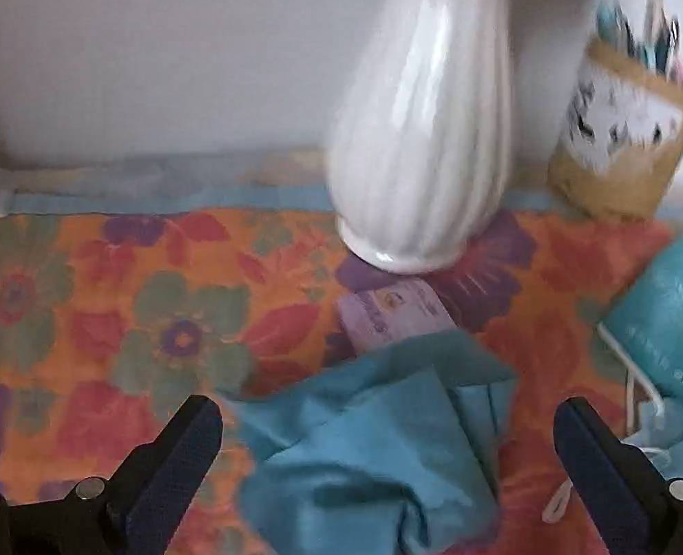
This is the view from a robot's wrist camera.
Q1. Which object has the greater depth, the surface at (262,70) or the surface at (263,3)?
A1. the surface at (262,70)

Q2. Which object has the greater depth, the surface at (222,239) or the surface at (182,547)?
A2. the surface at (222,239)

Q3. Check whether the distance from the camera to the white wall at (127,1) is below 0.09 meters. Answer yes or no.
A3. no

